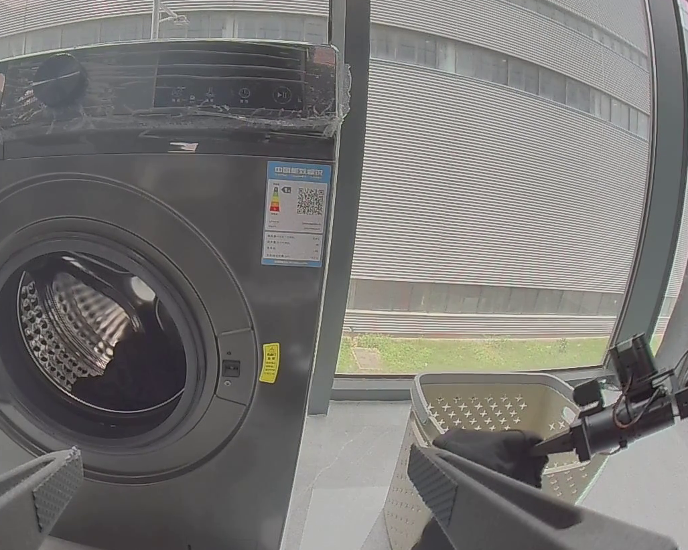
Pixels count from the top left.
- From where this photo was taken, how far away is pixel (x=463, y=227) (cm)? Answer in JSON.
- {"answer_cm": 113.6}
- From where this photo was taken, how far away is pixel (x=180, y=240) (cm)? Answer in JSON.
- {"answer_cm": 34.6}
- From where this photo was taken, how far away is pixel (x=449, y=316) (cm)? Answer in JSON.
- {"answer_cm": 124.4}
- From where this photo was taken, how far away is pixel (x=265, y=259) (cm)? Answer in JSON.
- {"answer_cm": 37.2}
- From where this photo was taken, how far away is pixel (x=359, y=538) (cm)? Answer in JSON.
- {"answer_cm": 66.5}
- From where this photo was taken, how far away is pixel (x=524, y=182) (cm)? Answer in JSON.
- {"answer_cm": 115.7}
